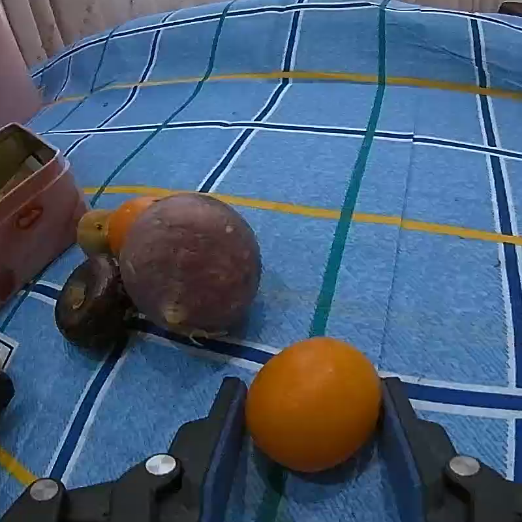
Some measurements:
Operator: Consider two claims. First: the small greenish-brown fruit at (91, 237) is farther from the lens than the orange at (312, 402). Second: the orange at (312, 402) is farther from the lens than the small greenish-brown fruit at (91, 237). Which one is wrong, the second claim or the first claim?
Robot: the second claim
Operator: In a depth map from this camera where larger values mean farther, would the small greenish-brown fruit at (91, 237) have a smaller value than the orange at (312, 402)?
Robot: no
